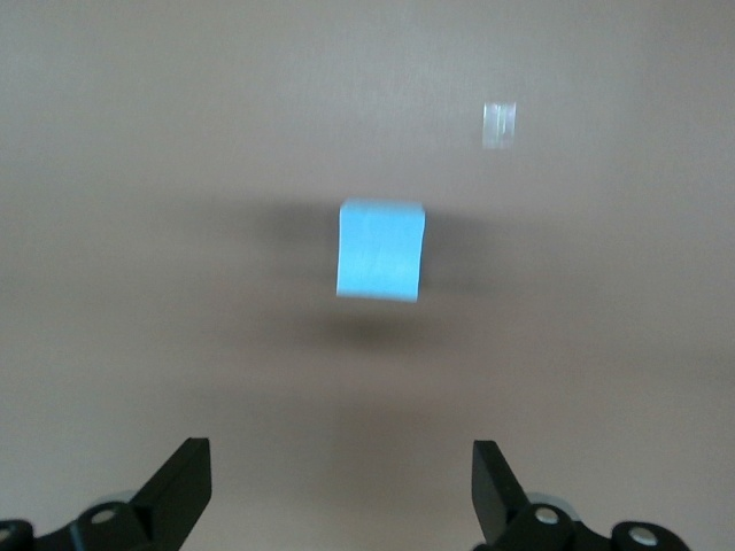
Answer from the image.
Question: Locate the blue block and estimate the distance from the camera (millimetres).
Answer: x=380, y=251, 304 mm

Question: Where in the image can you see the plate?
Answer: There isn't a plate in this view.

